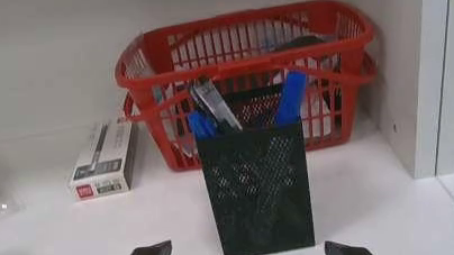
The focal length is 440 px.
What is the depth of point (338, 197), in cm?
36.9
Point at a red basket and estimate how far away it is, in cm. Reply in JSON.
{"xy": [227, 48], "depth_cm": 52.2}
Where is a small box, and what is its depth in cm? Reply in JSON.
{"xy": [105, 164], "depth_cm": 43.9}
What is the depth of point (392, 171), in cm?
38.5
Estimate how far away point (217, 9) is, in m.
0.507
